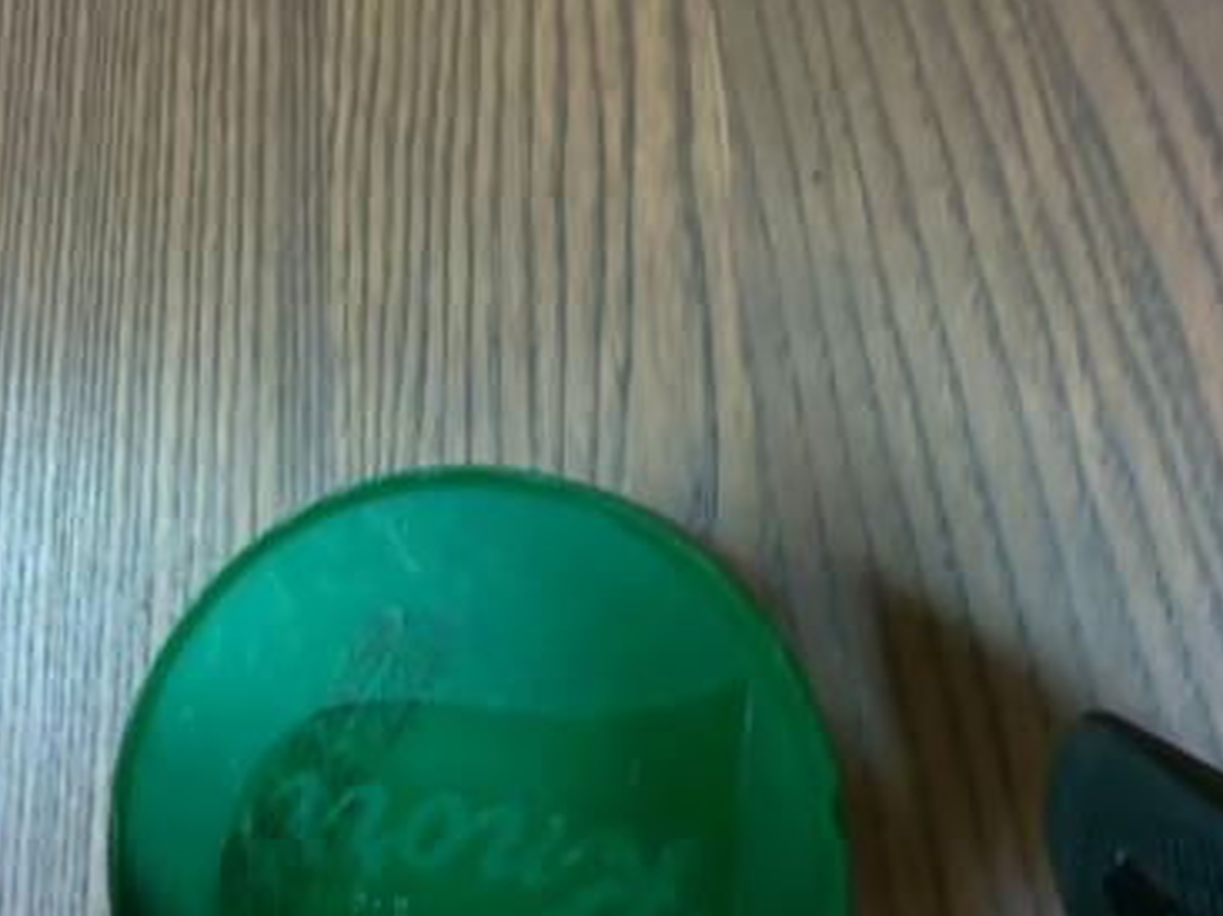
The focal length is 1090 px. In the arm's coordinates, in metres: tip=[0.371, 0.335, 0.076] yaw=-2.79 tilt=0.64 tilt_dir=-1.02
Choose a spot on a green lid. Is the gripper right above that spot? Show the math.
Green lid: pixel (479, 753)
Where the gripper would land: (529, 764)
Offset right in the image ≈ -0.002 m
Offset up in the image ≈ 0.002 m
Image right, in the arm's axes = (cos(yaw), sin(yaw)) = (cos(-2.79), sin(-2.79)) = (-0.939, -0.344)
Image up, in the arm's axes = (-sin(yaw), cos(yaw)) = (0.344, -0.939)
Move = offset right × image right + offset up × image up = -0.002 × (-0.939, -0.344) + 0.002 × (0.344, -0.939) = (0.003, -0.001) m
Target = tip + move = (0.371, 0.335) + (0.003, -0.001) = (0.374, 0.334) m
Distance to move = √(0.003² + (-0.001)²) = 0.003 m
Lined up (within 0.02 m)? 0.003 < 0.02, so yes
